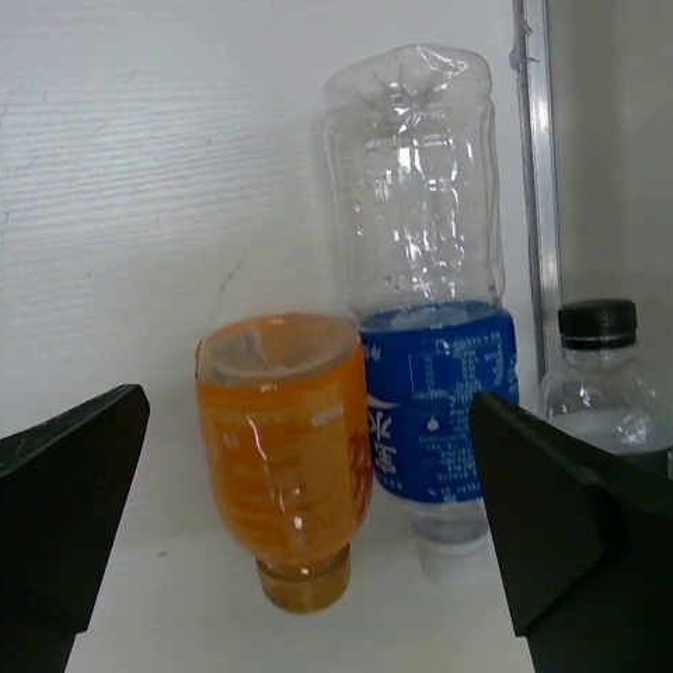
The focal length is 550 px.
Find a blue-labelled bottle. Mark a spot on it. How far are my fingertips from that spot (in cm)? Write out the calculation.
Where the fingertips would meet: at (306, 406), depth ≈ 14.9 cm
Blue-labelled bottle: at (408, 112), depth ≈ 24.4 cm
Forward = object depth − fingertip depth = 24.4 − 14.9 = 9.5 cm
Right of the fingertips ≈ 4.1 cm
Down from the fingertips ≈ -12.0 cm
Straight-line distance = √(forward² + right² + down²) = √(9.5² + 4.1² + (-12.0)²) = 15.8 cm
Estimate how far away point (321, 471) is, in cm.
18.8
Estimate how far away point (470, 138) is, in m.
0.250
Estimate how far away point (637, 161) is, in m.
0.224
